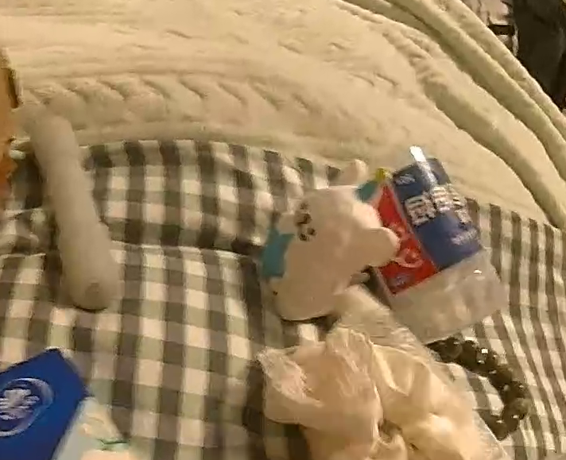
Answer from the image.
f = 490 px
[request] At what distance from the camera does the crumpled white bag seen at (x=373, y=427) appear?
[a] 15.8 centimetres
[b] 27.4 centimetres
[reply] a
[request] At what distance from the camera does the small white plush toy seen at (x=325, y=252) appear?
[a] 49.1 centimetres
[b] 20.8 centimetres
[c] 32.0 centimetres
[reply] b
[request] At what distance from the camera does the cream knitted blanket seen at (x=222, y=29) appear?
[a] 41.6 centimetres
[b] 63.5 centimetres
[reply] a
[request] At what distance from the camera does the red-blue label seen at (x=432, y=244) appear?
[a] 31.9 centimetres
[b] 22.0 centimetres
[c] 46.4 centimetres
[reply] b
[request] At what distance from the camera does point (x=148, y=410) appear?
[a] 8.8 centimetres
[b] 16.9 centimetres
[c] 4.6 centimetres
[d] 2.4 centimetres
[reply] b
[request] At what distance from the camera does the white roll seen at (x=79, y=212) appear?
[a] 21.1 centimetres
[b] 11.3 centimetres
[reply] a
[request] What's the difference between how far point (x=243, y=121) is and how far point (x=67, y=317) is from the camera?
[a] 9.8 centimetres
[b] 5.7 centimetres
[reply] a
